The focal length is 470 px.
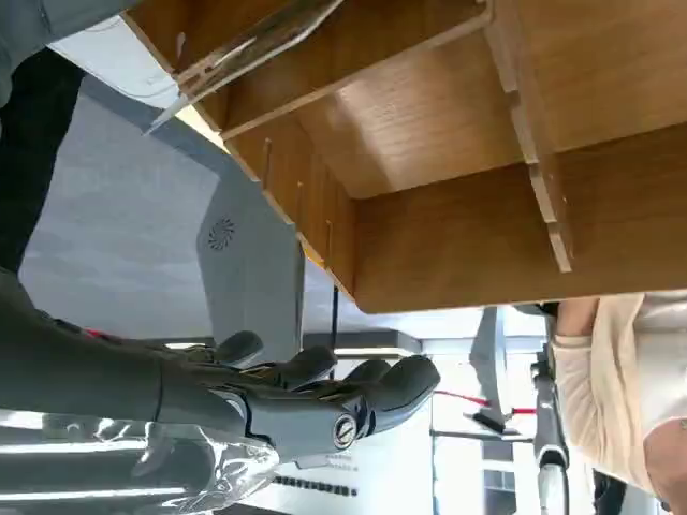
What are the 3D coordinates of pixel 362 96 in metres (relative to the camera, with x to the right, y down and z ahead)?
(0.008, -0.069, 0.199)

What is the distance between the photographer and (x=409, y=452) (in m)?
5.176

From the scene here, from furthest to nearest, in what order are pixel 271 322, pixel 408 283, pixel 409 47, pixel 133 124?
pixel 133 124 > pixel 271 322 > pixel 408 283 > pixel 409 47

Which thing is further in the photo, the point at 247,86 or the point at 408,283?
the point at 408,283

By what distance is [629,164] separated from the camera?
0.189 m

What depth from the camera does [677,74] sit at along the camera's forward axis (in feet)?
0.557

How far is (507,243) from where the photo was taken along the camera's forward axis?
0.667ft

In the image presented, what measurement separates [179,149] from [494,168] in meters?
1.768

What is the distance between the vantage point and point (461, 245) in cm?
21.4

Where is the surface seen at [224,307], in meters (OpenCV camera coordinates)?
(-0.298, 0.125, 1.142)

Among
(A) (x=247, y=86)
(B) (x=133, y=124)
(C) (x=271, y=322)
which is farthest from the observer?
(B) (x=133, y=124)

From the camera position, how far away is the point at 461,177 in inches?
8.81

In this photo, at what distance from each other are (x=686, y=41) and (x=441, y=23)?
0.302 ft

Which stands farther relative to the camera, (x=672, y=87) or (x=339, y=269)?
(x=339, y=269)

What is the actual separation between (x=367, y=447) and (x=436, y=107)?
532.2 centimetres

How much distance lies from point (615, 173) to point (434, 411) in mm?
5892

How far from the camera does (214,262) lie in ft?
3.960

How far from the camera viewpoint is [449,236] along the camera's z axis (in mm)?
218

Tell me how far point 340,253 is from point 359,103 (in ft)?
0.233

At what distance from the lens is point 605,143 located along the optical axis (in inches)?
7.69

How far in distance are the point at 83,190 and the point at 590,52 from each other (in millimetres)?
2372

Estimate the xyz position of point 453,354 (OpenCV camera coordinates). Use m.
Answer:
(1.297, 1.161, 5.677)

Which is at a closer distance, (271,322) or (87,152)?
(271,322)
